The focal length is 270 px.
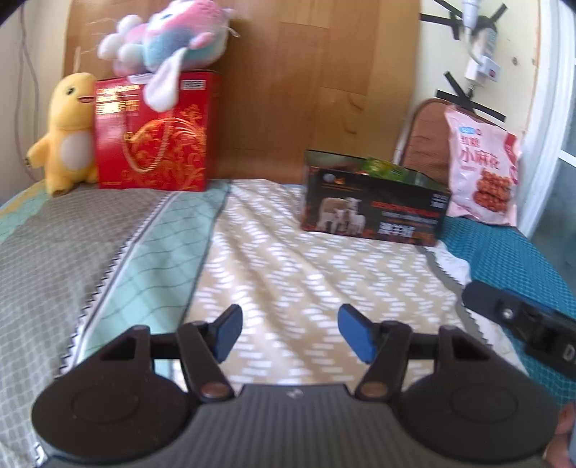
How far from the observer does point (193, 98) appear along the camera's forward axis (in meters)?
0.335

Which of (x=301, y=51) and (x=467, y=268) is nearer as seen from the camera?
(x=467, y=268)

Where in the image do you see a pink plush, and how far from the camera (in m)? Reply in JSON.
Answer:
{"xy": [166, 43], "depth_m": 0.253}

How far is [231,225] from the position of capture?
1.067 feet

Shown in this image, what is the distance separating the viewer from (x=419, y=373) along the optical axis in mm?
179

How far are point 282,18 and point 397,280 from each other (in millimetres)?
466

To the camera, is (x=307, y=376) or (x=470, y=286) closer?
(x=470, y=286)

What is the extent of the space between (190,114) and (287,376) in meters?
0.373

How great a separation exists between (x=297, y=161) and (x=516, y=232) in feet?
1.725

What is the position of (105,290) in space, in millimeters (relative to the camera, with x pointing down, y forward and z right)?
(37, 194, -168)

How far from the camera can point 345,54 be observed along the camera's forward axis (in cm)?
38.5

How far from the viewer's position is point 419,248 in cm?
34.6

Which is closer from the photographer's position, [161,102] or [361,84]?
[161,102]

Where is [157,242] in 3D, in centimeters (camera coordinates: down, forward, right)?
(-0.7, 26.9, -15.0)

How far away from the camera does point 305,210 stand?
0.331 m

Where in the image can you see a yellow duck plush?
(68,130)

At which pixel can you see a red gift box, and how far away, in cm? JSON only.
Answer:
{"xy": [155, 133], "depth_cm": 35.3}

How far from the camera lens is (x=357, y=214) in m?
0.330

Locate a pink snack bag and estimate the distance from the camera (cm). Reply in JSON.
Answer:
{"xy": [481, 169], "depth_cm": 42.7}

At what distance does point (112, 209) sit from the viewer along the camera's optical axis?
315 millimetres

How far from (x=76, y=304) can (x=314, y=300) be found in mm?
217
